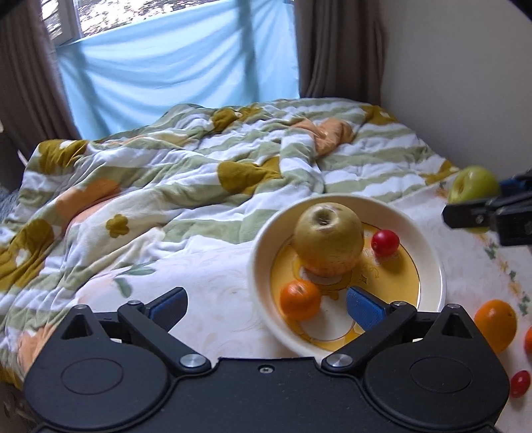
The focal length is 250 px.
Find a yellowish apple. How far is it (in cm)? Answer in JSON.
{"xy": [328, 239], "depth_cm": 21.1}
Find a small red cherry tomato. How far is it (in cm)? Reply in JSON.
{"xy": [385, 241], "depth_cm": 24.2}
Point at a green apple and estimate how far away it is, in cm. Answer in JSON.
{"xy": [475, 182], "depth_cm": 13.0}
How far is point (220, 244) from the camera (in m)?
0.51
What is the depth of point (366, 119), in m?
0.89
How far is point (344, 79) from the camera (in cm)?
112.3
